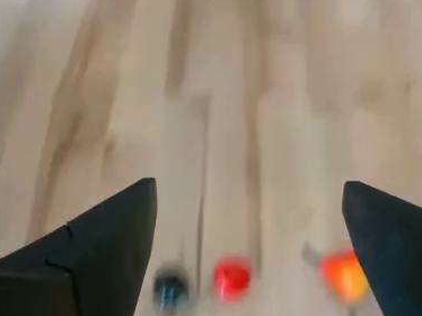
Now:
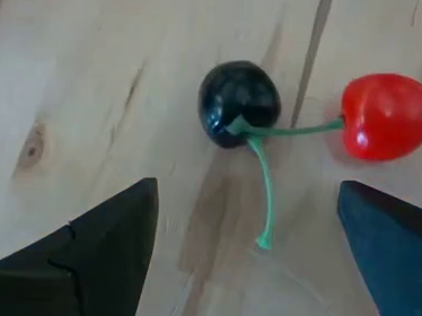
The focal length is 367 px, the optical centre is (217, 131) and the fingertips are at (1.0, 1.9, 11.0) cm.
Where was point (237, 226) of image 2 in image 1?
out of view
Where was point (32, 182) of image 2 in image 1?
out of view
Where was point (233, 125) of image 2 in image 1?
[170, 303]
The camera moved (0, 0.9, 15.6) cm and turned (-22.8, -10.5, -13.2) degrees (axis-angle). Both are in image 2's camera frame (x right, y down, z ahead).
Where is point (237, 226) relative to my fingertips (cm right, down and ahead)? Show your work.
In image 1: out of view, so can't triangulate
Depth ≈ 11.3 cm
Right of the camera = (x - centre x) × depth / focal length = (237 - 217) × 11.3 / 367 = 0.6 cm
Down from the camera = (y - centre y) × depth / focal length = (226 - 131) × 11.3 / 367 = 2.9 cm
Offset = (right, down, depth) - fingertips = (0.6, 2.9, 11.3) - (1.0, 1.9, 11.0) = (-0.4, 1.0, 0.3) cm
Between the fingers? maybe
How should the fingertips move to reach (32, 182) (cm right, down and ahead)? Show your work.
In image 1: out of view, so can't triangulate
Depth ≈ 12.4 cm
Right of the camera = (x - centre x) × depth / focal length = (32 - 217) × 12.4 / 367 = -6.3 cm
Down from the camera = (y - centre y) × depth / focal length = (182 - 131) × 12.4 / 367 = 1.7 cm
Offset = (right, down, depth) - fingertips = (-6.3, 1.7, 12.4) - (1.0, 1.9, 11.0) = (-7.3, -0.2, 1.4) cm
Between the fingers? no
